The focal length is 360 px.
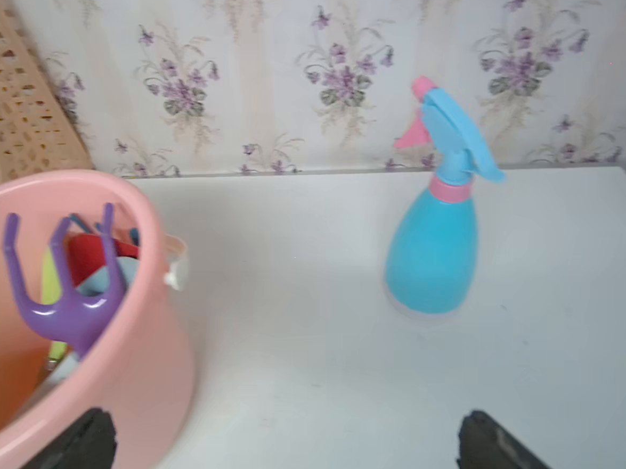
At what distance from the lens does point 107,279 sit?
0.260m

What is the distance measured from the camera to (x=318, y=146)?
1.820 ft

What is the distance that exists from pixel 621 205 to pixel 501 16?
25.9cm

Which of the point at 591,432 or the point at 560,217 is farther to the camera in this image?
the point at 560,217

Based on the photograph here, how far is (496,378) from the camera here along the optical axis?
34.7 centimetres

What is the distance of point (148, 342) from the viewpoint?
0.770ft

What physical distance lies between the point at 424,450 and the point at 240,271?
0.251 metres

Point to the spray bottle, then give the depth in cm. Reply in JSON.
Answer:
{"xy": [430, 251], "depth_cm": 32.6}

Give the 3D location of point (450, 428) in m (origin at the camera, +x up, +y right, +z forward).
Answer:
(-0.153, 0.114, 0.322)

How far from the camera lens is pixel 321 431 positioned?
1.052 ft

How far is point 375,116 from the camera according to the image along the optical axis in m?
0.522

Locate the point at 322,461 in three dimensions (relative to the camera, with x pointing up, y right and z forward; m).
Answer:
(-0.177, 0.006, 0.307)

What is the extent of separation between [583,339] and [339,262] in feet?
0.789

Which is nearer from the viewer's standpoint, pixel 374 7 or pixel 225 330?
pixel 225 330

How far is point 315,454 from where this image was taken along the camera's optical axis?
31.0 cm

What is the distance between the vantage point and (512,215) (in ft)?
1.553

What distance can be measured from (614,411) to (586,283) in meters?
0.124
